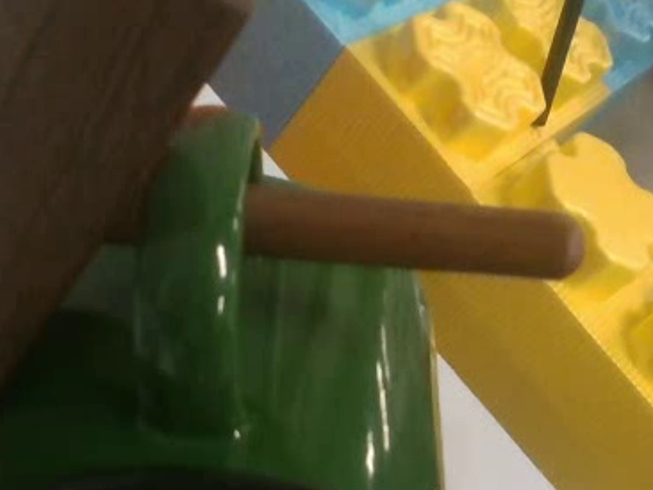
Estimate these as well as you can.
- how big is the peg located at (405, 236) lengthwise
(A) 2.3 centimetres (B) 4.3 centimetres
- B
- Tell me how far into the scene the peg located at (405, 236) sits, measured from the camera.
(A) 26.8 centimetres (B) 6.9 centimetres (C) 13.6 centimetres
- C
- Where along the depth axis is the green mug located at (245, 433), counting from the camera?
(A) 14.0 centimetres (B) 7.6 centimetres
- A
